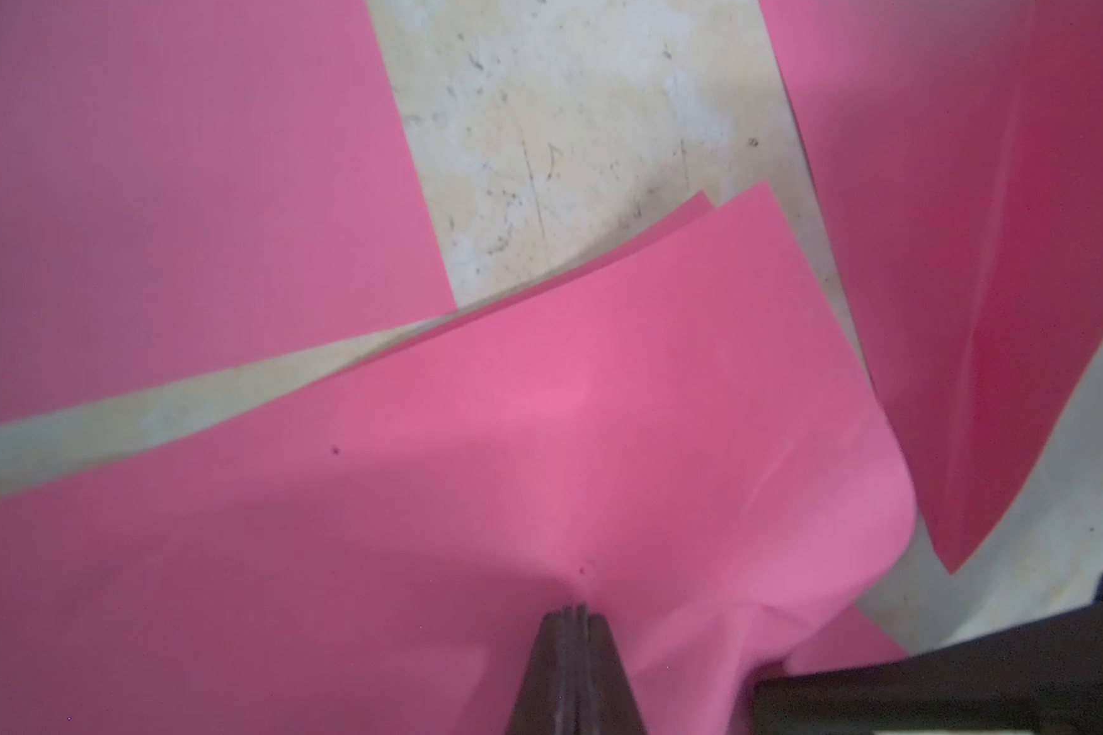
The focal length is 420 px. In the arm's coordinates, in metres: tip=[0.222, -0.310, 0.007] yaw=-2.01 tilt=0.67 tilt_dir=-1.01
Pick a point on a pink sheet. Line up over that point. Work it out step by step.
Pink sheet: pixel (187, 215)
Spot straight below the gripper: (556, 618)
Offset right in the picture: about -0.069 m
Offset up in the picture: about 0.076 m
Picture right, in the arm's axes = (cos(yaw), sin(yaw)) = (cos(-2.01), sin(-2.01)) = (-0.425, -0.905)
Picture up, in the arm's axes = (-sin(yaw), cos(yaw)) = (0.905, -0.425)
Move = offset right * picture right + offset up * picture up = -0.069 * (-0.425, -0.905) + 0.076 * (0.905, -0.425) = (0.098, 0.030) m
New position = tip + move = (0.222, -0.310) + (0.098, 0.030) = (0.320, -0.280) m
Distance to move = sqrt(0.098^2 + 0.030^2) = 0.102 m
Lined up to begin with (within 0.02 m)? 0.102 >= 0.02, so no
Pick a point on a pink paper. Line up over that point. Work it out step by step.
Pink paper: pixel (632, 448)
Spot straight below the gripper: (556, 618)
Offset right in the picture: about 0.017 m
Offset up in the picture: about 0.035 m
Picture right, in the arm's axes = (cos(yaw), sin(yaw)) = (cos(-2.01), sin(-2.01)) = (-0.425, -0.905)
Picture up, in the arm's axes = (-sin(yaw), cos(yaw)) = (0.905, -0.425)
Move = offset right * picture right + offset up * picture up = 0.017 * (-0.425, -0.905) + 0.035 * (0.905, -0.425) = (0.024, -0.030) m
New position = tip + move = (0.222, -0.310) + (0.024, -0.030) = (0.246, -0.340) m
Distance to move = sqrt(0.024^2 + (-0.030)^2) = 0.038 m
Lined up to begin with (within 0.02 m)? 0.038 >= 0.02, so no
